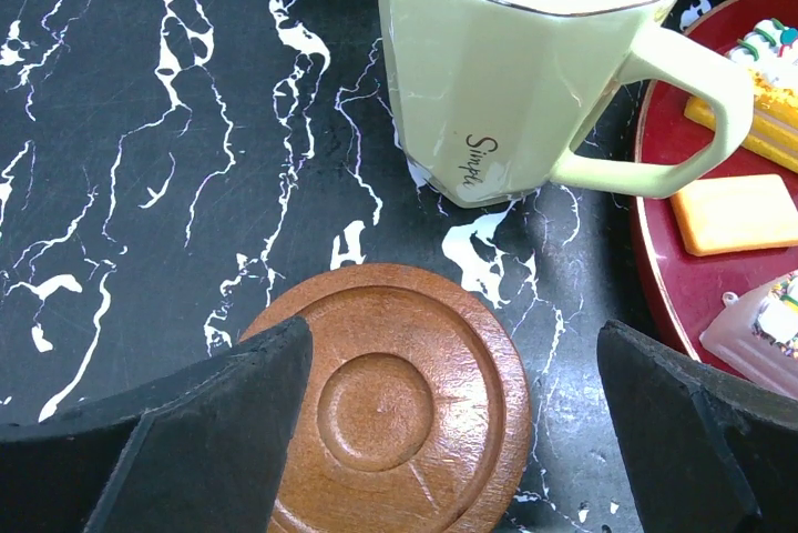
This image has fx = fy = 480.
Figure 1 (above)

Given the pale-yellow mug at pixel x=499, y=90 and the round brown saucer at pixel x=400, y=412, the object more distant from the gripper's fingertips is the pale-yellow mug.
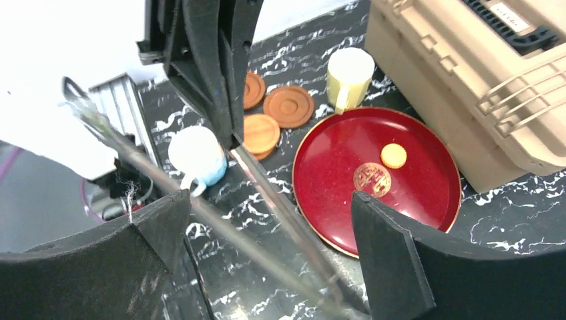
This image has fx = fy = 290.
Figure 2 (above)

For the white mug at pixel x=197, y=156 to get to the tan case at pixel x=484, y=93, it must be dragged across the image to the right.
